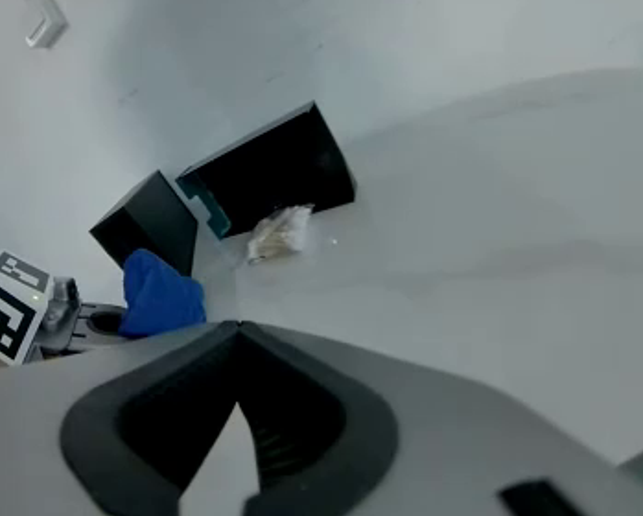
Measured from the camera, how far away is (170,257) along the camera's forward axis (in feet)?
1.168

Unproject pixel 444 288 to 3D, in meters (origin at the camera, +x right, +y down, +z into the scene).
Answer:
(0.090, 0.024, 0.210)

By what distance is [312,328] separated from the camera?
0.237 meters

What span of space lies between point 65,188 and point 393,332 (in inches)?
30.38

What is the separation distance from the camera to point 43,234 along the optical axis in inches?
22.72

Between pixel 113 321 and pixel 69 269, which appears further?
pixel 69 269

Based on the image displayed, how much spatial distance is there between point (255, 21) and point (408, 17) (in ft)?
0.873

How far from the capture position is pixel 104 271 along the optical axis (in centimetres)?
66.5

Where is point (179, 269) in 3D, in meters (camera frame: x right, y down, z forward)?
(-0.197, 0.024, 0.366)

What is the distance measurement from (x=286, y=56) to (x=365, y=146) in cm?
20.9

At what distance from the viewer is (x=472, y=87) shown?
1.497 feet

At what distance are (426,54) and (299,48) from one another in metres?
0.228

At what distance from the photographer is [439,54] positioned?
419 mm

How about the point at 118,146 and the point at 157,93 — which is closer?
the point at 157,93

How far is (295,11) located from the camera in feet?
1.155

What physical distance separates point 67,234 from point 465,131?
3.087 ft

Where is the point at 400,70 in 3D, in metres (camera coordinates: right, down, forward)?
(0.158, -0.315, 0.432)

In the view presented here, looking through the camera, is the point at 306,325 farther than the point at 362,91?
No

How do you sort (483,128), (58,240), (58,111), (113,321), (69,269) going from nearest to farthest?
(113,321) < (483,128) < (58,111) < (58,240) < (69,269)

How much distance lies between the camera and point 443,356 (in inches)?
6.98

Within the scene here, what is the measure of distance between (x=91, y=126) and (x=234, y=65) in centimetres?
35.5

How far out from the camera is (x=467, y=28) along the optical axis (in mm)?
392

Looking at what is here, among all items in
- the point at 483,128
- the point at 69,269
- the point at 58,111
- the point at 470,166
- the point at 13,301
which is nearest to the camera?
the point at 13,301
